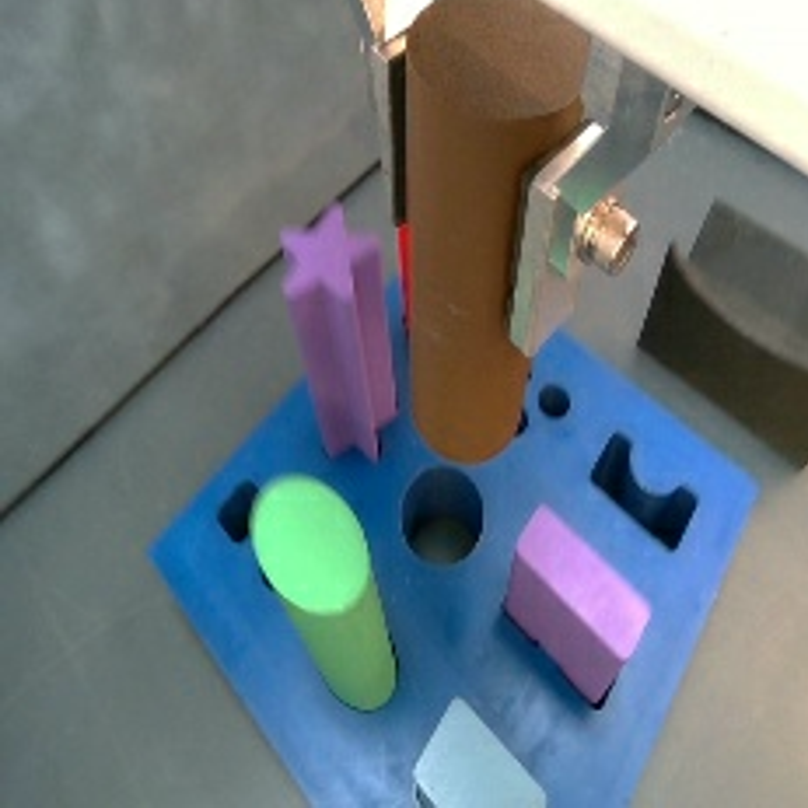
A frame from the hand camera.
For the green cylinder, the width is 1.1 inches.
A straight line from the pale blue block at (480, 767) to the purple block at (578, 599) would be 2.4 inches long.
The purple star peg and the green cylinder differ in depth, and the closer of them is the green cylinder.
Between the pale blue block at (480, 767) and the board, the object deeper in the scene is the board.
